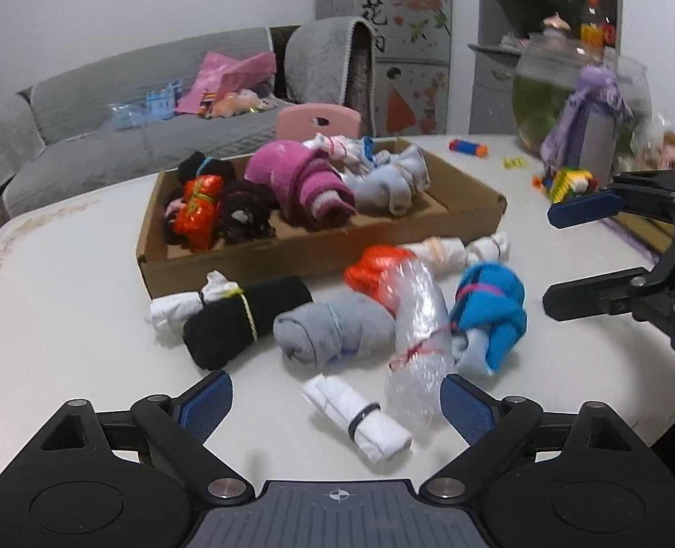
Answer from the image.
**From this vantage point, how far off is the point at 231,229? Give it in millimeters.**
307mm

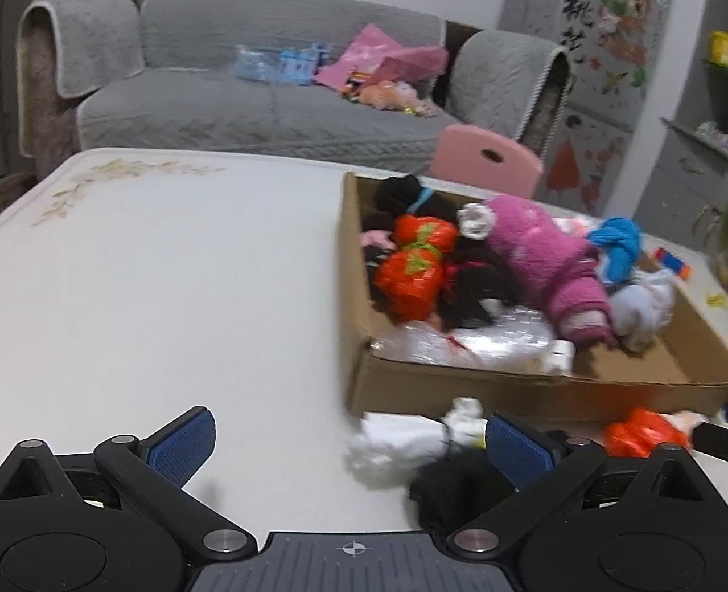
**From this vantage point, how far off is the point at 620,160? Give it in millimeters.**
1371mm

